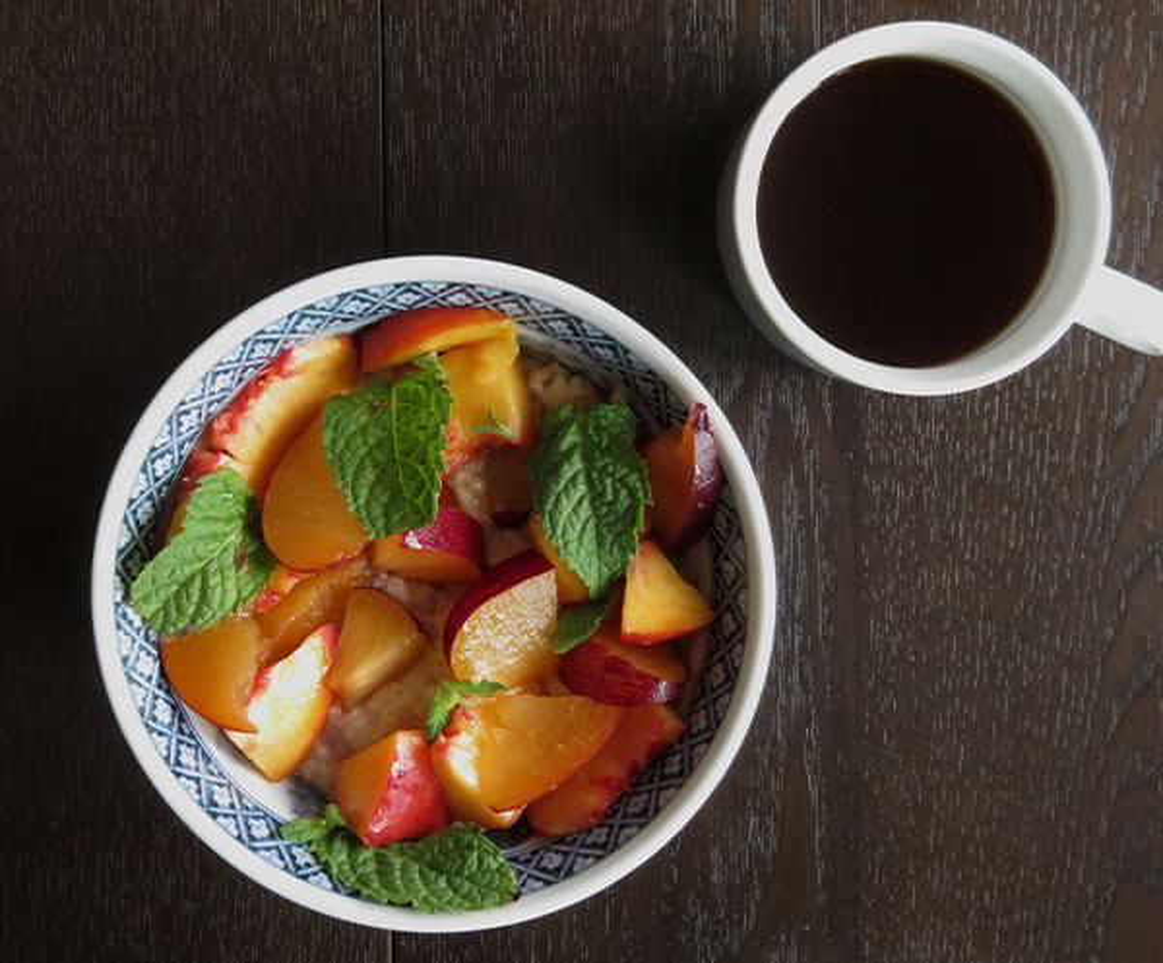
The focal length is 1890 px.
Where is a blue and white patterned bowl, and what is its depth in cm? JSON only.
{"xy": [262, 805], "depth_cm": 45.6}
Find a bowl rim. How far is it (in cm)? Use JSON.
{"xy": [743, 506], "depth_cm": 44.7}
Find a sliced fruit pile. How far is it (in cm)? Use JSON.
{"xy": [431, 582], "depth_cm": 47.0}
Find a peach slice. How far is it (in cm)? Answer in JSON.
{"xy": [516, 748], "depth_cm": 45.3}
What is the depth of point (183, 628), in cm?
44.3
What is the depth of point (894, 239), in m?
0.49
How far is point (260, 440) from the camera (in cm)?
45.2
